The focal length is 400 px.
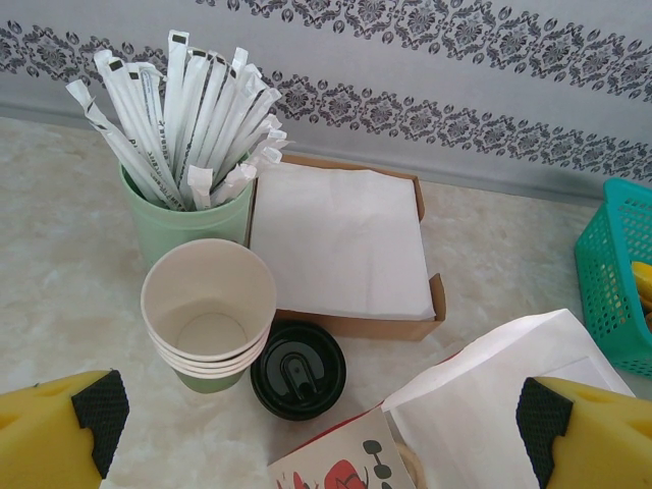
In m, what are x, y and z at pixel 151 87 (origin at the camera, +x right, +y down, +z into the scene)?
(-0.134, -0.128, 0.317)

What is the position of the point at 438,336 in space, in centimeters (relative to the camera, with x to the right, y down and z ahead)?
(14.0, 10.4, 46.9)

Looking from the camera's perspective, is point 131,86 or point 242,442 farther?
point 242,442

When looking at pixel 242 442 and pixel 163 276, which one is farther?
pixel 242 442

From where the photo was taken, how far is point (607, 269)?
49.6cm

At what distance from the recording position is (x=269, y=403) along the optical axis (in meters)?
0.355

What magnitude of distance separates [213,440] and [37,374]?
0.169 metres

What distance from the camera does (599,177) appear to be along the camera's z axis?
26.53 inches

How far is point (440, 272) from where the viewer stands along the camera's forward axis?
1.710 ft

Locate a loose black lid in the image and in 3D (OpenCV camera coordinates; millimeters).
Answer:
[299, 371], at (-20, 120, 390)

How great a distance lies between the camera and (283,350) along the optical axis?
39.5 cm

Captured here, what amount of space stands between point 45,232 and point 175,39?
0.266 meters

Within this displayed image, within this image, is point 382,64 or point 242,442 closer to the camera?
point 242,442

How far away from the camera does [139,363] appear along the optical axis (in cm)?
38.0

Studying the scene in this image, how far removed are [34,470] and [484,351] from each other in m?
0.176

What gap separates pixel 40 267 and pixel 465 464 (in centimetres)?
43.2

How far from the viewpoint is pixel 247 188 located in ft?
1.058

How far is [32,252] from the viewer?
16.35 inches
